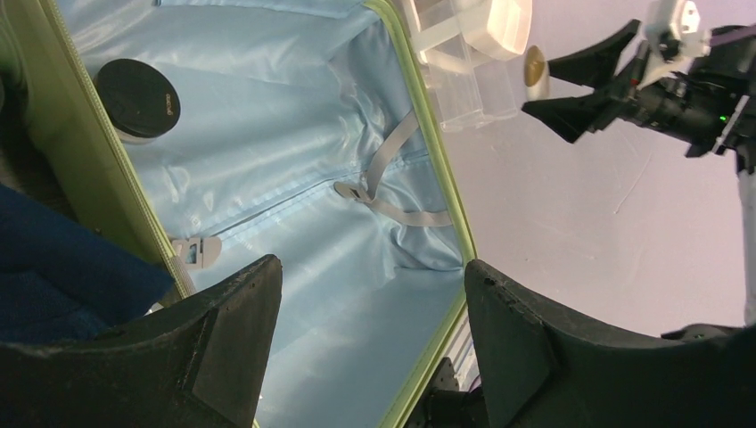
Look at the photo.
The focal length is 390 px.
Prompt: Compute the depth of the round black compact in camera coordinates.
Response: 300 millimeters

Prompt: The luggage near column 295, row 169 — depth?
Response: 451 millimeters

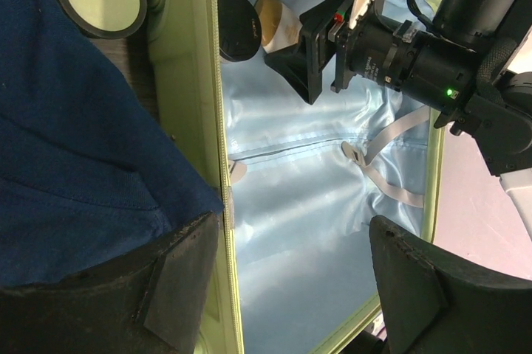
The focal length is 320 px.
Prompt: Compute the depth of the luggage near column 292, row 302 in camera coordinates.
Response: 420 millimeters

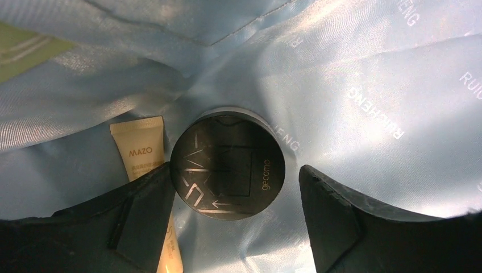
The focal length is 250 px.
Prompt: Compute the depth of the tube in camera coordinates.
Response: 142 millimeters

